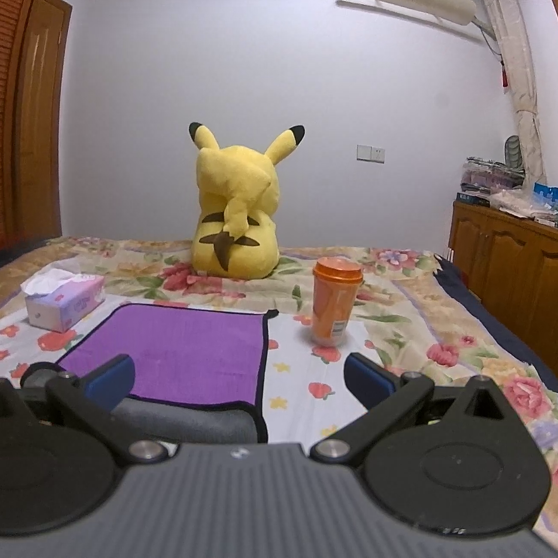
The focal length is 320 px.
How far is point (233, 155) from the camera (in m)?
0.756
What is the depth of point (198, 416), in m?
0.313
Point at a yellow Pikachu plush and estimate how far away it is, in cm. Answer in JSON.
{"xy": [235, 243], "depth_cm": 78.5}
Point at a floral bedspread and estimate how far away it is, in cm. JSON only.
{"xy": [419, 328], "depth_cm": 58.5}
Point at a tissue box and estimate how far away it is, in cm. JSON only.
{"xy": [57, 310], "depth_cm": 46.7}
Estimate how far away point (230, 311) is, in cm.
59.7
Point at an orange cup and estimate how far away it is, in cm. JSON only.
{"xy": [338, 277], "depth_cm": 45.4}
